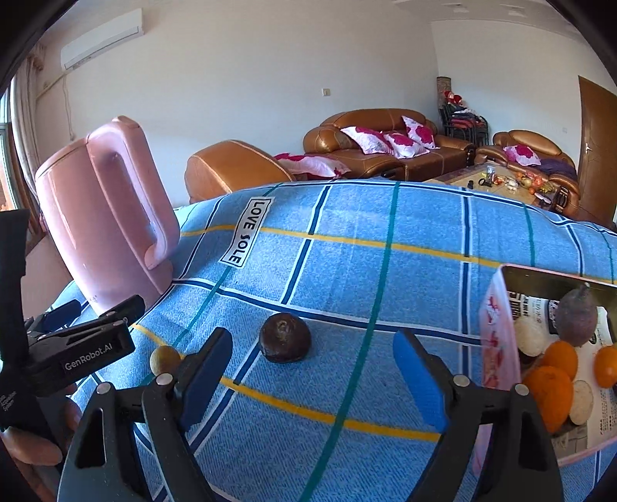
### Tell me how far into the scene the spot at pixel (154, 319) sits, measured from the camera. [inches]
About 8.3 inches.

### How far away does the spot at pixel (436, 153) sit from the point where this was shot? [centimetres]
About 211.6 centimetres.

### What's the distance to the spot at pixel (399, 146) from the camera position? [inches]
About 76.9 inches.

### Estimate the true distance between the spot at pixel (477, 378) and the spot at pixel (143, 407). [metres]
About 0.187 metres.

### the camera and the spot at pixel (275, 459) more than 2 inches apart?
Yes.

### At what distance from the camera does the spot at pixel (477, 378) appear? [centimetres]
About 12.1 centimetres.

